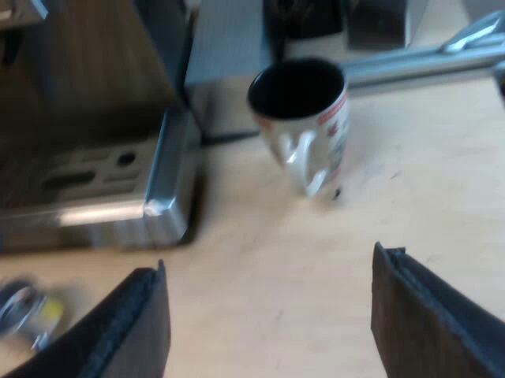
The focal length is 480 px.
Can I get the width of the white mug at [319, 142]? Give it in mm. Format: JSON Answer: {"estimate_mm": 75}
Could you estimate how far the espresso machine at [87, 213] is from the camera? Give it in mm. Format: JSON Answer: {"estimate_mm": 425}
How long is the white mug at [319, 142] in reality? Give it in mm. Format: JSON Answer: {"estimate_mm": 113}
